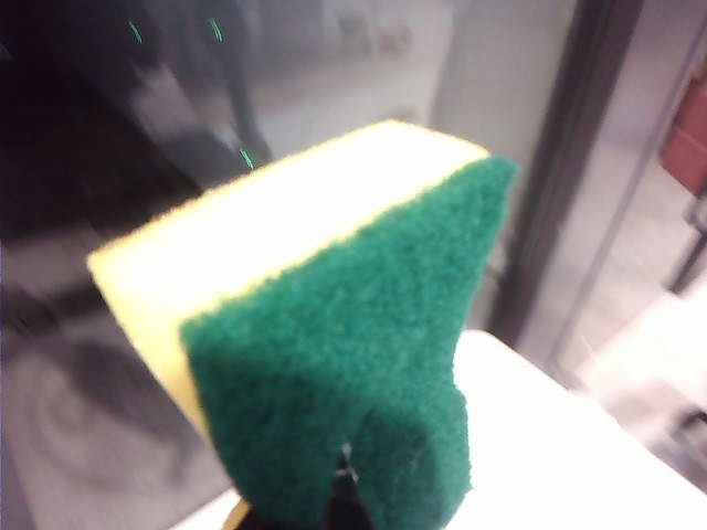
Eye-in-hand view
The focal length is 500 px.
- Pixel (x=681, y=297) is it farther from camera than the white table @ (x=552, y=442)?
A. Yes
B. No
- A. Yes
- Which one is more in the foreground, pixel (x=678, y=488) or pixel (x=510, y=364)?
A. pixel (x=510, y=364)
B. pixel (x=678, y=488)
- B. pixel (x=678, y=488)
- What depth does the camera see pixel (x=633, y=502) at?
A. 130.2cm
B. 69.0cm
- B. 69.0cm
